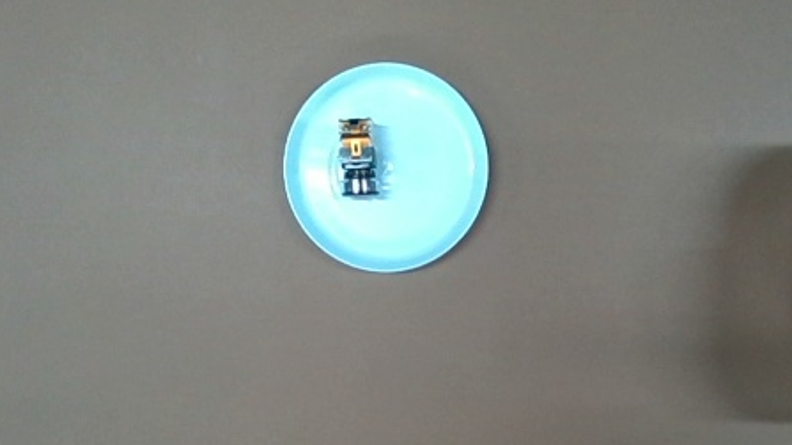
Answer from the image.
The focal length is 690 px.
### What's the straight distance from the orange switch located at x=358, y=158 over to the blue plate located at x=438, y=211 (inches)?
3.5 inches.

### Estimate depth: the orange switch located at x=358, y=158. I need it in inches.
23.4 inches.

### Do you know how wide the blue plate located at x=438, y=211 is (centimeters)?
18.6 centimeters.

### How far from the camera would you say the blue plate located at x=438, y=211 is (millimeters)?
631 millimeters.

